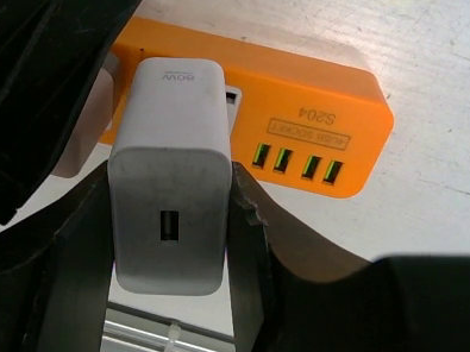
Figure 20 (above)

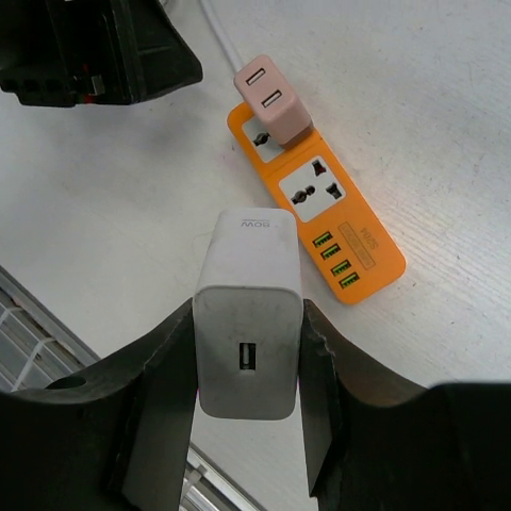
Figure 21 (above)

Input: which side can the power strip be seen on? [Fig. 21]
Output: right
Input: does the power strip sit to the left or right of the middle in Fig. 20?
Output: right
